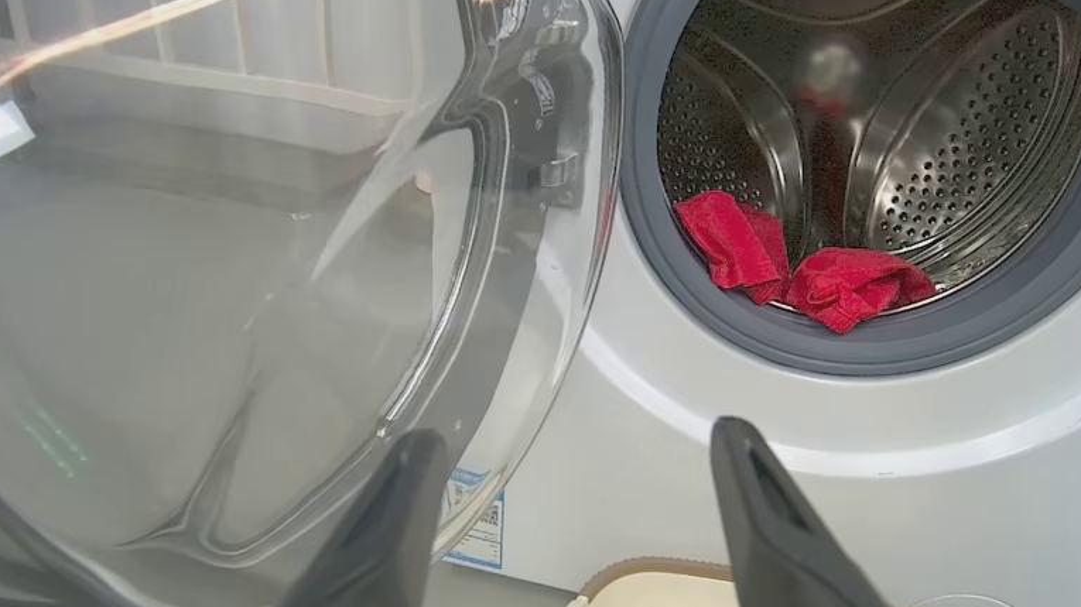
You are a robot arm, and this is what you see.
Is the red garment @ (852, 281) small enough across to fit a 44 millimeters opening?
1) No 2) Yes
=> 1)
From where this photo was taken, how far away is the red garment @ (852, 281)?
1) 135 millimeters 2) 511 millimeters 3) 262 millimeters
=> 2)
